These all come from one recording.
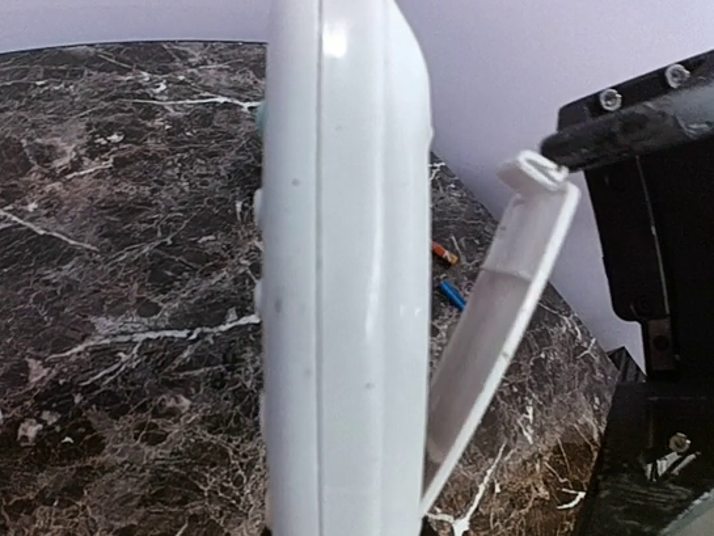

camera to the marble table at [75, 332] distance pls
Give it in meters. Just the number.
0.230
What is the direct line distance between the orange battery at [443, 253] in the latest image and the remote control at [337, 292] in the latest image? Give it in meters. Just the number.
0.447
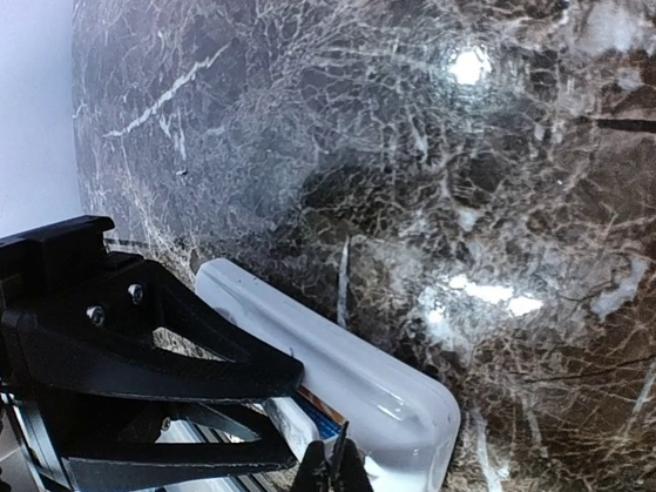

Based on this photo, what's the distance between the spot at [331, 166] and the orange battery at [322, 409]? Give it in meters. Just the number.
0.070
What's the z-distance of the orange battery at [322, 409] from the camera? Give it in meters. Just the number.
0.107
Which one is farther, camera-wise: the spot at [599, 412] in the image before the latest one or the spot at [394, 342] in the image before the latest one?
spot at [599, 412] in the image before the latest one
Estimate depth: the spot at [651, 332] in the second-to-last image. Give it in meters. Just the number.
0.126
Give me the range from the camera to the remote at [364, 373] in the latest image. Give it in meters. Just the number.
0.102
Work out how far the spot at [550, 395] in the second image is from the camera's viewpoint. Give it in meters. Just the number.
0.079
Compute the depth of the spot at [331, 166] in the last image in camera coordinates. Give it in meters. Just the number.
0.118
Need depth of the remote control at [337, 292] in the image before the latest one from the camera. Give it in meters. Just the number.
0.045
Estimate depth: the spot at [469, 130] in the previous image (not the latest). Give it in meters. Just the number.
0.692
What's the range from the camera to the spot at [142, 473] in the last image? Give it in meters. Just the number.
0.103
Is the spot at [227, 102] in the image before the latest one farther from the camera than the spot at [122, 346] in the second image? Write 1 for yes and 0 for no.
1
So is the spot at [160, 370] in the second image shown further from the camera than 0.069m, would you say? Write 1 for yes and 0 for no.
1
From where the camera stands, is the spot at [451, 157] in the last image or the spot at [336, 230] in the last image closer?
spot at [451, 157] in the last image
